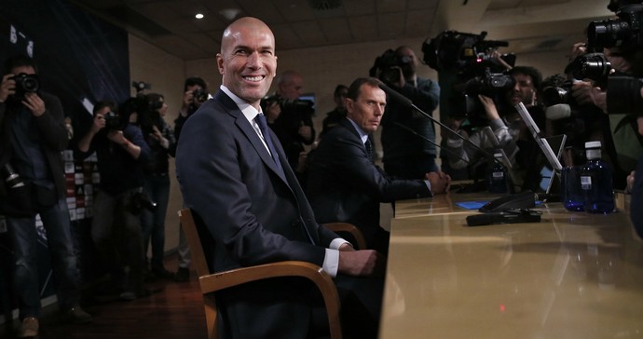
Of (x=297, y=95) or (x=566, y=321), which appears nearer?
(x=566, y=321)

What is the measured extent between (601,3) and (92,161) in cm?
585

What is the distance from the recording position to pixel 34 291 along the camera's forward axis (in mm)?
2641

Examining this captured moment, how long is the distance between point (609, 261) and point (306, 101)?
268cm

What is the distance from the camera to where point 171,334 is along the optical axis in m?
2.54

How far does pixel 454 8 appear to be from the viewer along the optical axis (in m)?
4.84

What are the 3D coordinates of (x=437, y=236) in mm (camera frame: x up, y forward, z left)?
(-160, 1105, -279)

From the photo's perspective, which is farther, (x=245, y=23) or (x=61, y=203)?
(x=61, y=203)

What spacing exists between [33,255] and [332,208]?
73.1 inches

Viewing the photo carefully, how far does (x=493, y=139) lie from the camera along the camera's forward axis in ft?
7.86

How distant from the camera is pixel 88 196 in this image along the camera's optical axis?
3775mm

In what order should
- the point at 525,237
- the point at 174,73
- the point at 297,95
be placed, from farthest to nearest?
the point at 174,73
the point at 297,95
the point at 525,237

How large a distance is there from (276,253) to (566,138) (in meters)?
1.16

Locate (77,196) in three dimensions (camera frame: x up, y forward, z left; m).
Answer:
(-0.21, 3.67, 1.94)

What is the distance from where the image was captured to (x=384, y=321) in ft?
1.74

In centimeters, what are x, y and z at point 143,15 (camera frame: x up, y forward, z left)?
(141, 421, 163)

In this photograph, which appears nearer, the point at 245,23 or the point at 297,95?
the point at 245,23

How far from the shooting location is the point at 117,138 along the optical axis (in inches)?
133

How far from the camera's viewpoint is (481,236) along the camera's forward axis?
108cm

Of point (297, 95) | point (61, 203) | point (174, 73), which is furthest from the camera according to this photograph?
point (174, 73)

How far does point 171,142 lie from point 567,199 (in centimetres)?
331

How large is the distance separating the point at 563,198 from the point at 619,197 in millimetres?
169

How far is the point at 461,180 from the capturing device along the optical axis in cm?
349
